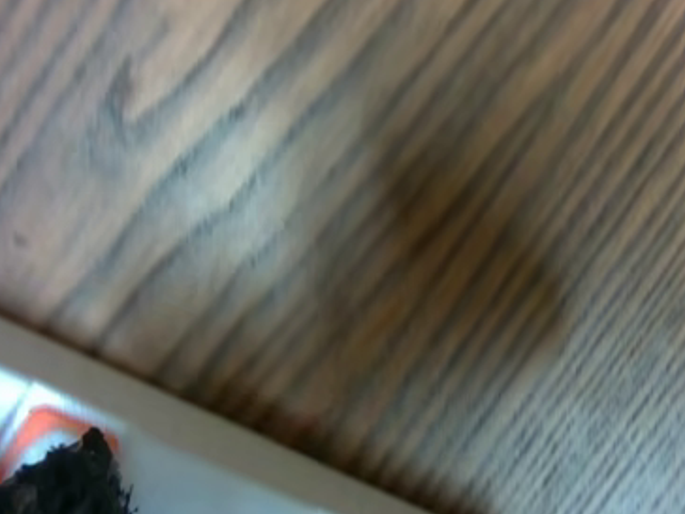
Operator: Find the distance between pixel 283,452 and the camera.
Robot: Roughly 126 millimetres.
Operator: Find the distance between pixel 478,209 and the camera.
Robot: Roughly 123 millimetres.
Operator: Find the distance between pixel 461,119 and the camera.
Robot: Roughly 120 millimetres.
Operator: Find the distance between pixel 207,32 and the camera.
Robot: Roughly 121 millimetres.
